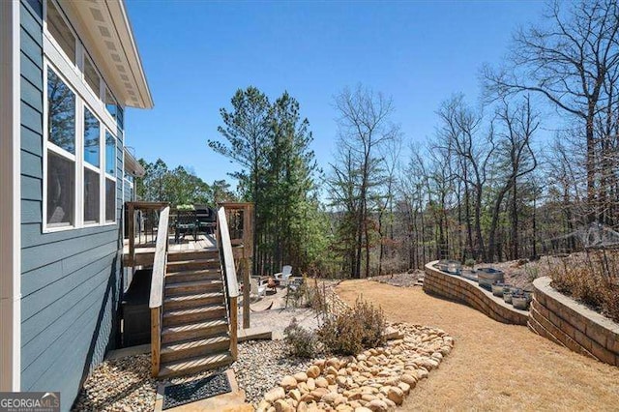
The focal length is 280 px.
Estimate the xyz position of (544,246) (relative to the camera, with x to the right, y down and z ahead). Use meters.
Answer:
(16.75, 2.87, 20.03)

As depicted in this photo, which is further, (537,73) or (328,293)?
(537,73)

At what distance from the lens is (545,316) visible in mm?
4664

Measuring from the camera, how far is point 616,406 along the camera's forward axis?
266cm

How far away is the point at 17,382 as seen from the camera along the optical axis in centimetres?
185

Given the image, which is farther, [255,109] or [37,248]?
[255,109]

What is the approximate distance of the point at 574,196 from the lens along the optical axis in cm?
614

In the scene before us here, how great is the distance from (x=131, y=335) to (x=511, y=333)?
655 cm

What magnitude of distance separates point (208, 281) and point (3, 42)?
377 cm

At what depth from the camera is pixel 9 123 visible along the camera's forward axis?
179cm

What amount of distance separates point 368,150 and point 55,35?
608 inches

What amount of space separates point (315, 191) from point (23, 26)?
18.0 meters

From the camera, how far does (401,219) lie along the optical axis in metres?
22.4

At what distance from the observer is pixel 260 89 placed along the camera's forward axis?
1642cm

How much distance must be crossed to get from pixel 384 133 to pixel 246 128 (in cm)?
822

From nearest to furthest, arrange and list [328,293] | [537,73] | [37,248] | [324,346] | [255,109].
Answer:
[37,248] → [324,346] → [328,293] → [537,73] → [255,109]

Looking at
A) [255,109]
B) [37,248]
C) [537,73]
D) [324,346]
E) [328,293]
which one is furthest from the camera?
[255,109]

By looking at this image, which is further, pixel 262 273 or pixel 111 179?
pixel 262 273

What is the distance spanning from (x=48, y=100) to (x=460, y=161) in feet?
66.1

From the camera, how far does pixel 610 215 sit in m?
6.05

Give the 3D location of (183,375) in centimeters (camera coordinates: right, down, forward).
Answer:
(-159, 214, 354)

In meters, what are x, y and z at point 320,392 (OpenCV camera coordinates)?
(0.12, 2.07, 3.12)

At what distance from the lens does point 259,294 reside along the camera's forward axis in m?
9.49
